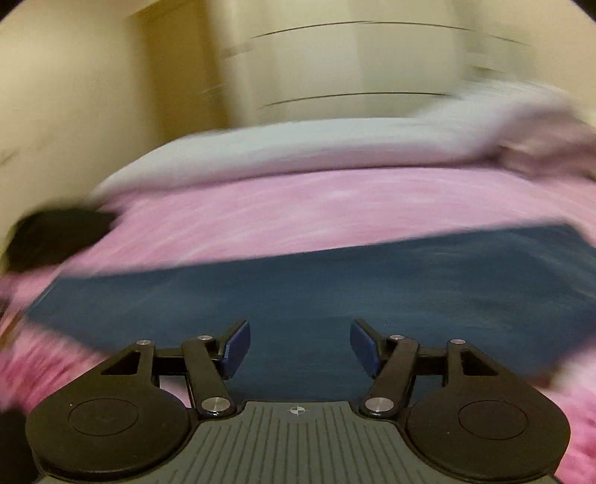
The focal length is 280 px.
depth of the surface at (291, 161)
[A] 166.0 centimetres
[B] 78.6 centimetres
B
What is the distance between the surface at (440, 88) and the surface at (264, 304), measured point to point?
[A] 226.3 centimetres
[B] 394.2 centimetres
A
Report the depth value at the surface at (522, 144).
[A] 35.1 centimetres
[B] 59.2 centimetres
B
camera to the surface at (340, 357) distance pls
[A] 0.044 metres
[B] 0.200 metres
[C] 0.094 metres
B
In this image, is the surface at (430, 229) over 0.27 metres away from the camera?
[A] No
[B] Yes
B
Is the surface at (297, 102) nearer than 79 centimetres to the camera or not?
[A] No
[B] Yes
A
